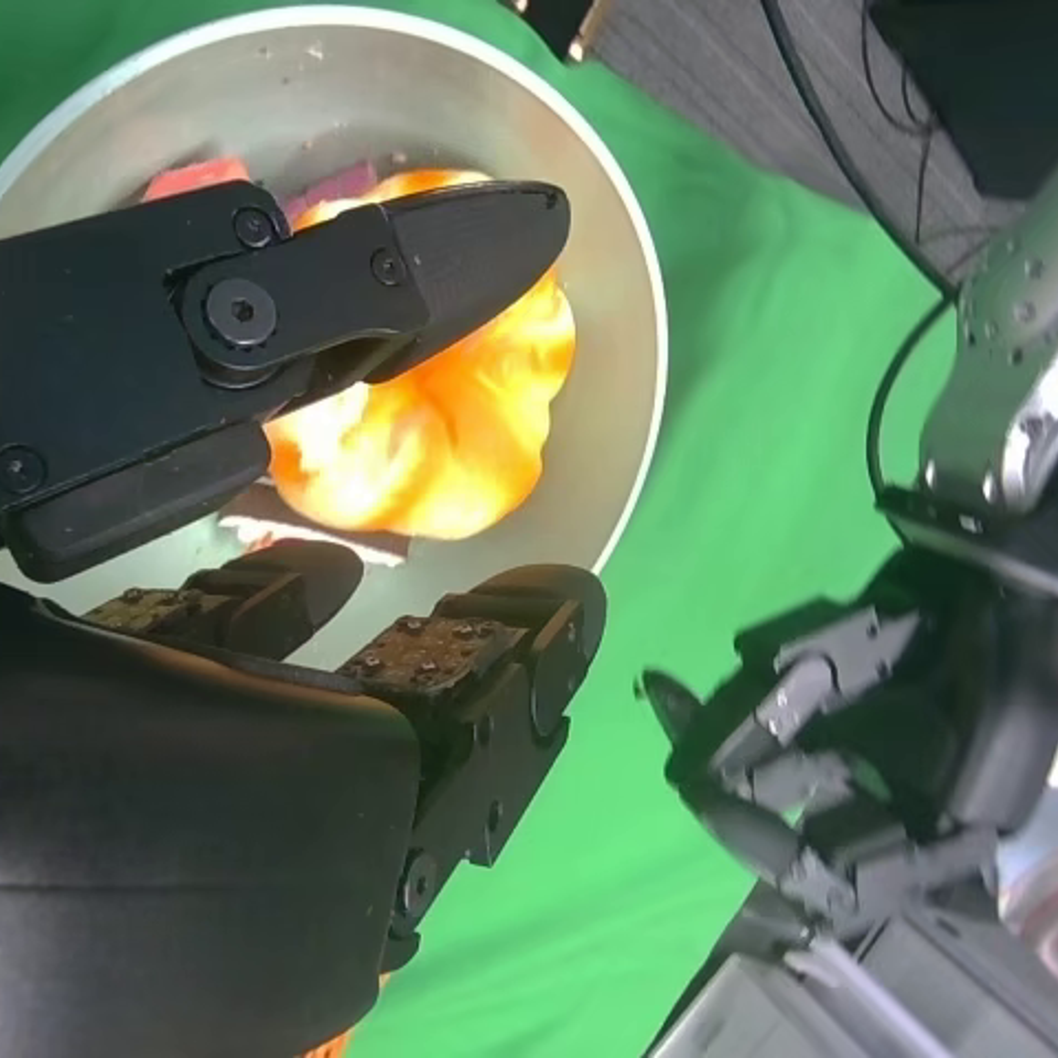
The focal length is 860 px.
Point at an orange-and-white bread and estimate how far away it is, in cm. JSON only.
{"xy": [428, 428], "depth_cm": 24.1}
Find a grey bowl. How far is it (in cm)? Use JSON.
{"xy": [613, 241], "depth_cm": 22.9}
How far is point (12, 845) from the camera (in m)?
0.050
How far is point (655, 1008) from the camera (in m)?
0.629
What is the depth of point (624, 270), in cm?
23.4
